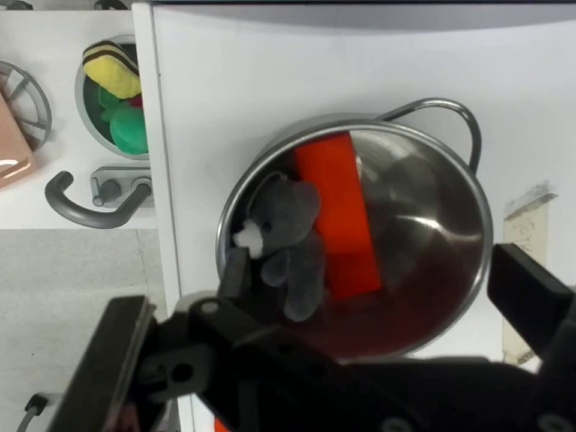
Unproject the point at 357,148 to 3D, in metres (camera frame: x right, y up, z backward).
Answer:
(0.035, 0.034, -0.219)

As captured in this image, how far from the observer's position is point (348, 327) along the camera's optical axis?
22.5 cm

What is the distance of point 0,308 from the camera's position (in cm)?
128.9

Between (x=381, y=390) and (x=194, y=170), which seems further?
(x=194, y=170)

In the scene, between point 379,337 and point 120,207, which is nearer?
point 379,337

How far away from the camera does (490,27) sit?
8.22 inches

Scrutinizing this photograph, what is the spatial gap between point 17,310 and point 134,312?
1.420m

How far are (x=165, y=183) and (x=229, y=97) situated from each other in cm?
5.8

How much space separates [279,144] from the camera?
0.178 m

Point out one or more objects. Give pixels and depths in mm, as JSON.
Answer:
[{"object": "orange-red slab", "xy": [339, 216], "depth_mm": 221}, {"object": "grey bear", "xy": [284, 216], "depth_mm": 200}]

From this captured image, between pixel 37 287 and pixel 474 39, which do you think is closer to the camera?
pixel 474 39

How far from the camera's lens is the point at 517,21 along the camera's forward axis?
20.7 centimetres

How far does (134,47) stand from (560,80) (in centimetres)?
50.6

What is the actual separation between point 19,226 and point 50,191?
0.741 ft

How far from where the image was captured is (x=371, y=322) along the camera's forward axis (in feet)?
0.743

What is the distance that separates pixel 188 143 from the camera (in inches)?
9.16

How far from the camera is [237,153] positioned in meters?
0.234

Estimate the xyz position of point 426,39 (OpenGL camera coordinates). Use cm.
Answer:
(6.7, 8.5, -21.2)
